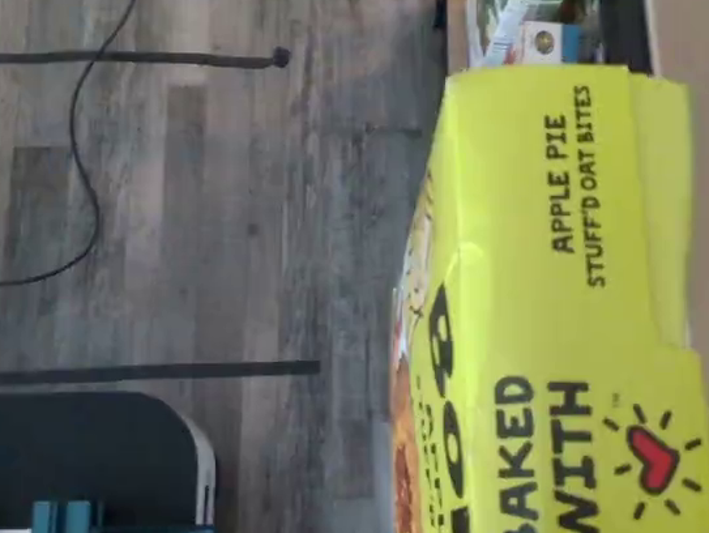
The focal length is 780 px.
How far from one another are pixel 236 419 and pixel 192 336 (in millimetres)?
128

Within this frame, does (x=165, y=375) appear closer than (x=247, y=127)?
Yes

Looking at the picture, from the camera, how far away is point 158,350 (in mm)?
1047

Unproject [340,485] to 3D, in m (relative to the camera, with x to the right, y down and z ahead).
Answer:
(-0.018, 0.279, 0.999)

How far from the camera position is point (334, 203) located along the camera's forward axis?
44.02 inches

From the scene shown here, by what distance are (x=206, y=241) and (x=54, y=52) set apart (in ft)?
1.23

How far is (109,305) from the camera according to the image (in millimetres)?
1065

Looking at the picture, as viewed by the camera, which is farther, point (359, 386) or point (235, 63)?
point (235, 63)

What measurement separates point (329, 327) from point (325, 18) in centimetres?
47.9

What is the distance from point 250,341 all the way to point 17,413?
1.290 ft

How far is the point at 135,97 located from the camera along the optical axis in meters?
1.16

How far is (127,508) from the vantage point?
2.199 feet

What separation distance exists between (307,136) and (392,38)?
0.21 metres

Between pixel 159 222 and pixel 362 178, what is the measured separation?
0.952 feet

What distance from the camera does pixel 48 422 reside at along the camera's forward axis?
0.69 m

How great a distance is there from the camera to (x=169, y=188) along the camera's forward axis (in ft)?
3.67

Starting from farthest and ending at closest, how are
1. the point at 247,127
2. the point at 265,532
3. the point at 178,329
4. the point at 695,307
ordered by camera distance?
the point at 247,127 > the point at 178,329 > the point at 265,532 > the point at 695,307

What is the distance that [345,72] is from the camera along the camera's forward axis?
1183mm

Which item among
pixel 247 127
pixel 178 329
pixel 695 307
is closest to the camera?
pixel 695 307

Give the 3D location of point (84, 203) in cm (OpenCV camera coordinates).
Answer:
(-37.5, -8.7, 111.1)

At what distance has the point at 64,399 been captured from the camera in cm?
69.8

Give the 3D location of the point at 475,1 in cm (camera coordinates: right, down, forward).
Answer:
(16.0, -34.6, 104.6)

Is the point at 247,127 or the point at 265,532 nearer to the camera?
the point at 265,532
